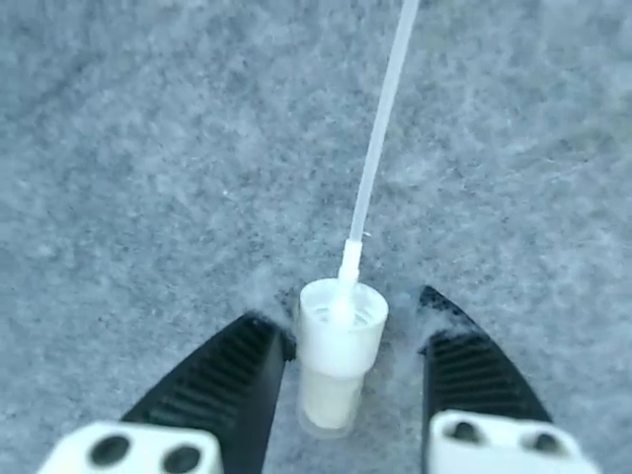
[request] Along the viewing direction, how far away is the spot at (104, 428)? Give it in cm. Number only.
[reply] 7.6
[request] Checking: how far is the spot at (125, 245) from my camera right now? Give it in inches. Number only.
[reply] 5.4
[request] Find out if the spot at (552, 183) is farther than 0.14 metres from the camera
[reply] No.
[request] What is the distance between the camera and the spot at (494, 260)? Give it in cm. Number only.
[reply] 11.7
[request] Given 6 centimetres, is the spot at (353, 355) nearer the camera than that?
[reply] No.
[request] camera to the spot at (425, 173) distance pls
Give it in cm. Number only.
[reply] 11.3
